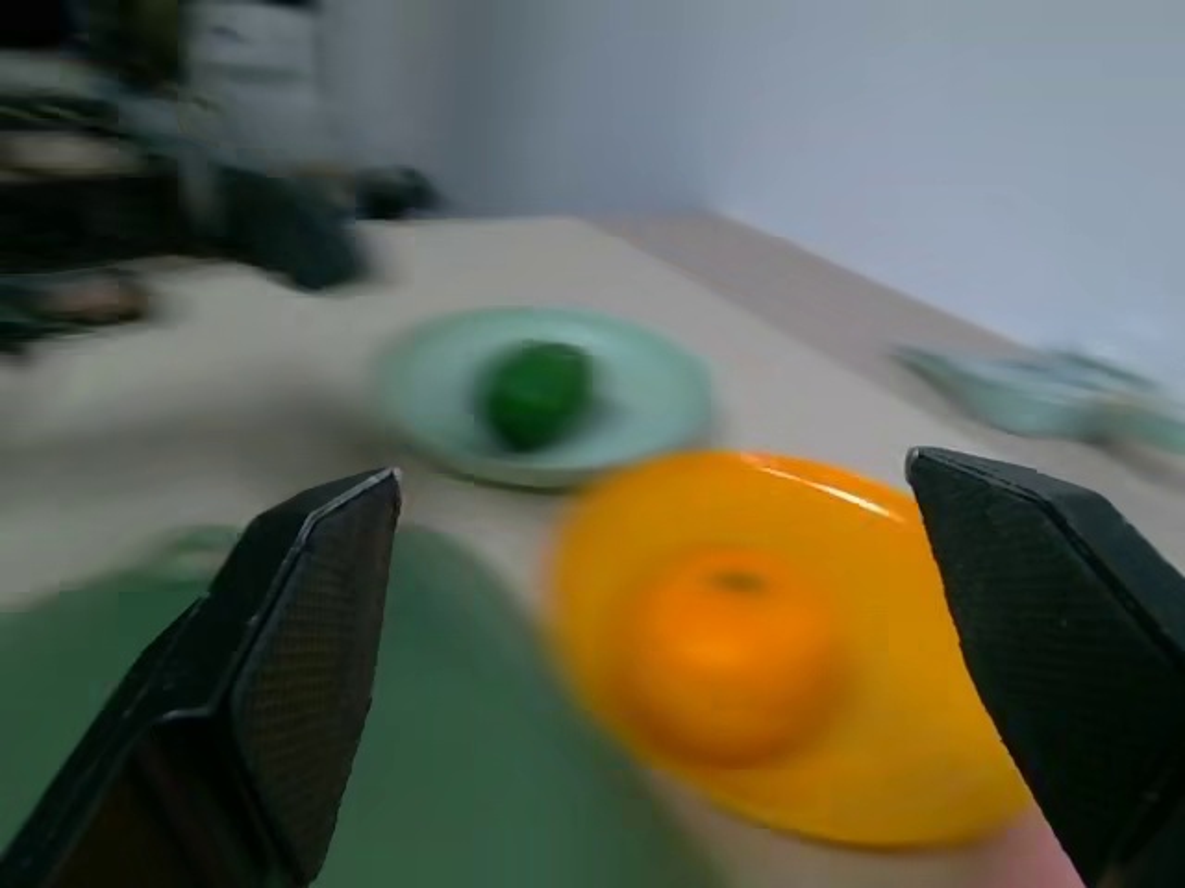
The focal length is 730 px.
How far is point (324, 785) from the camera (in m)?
0.07
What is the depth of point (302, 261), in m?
0.19
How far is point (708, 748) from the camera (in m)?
0.23
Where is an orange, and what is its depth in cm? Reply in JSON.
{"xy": [730, 661], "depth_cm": 21.9}
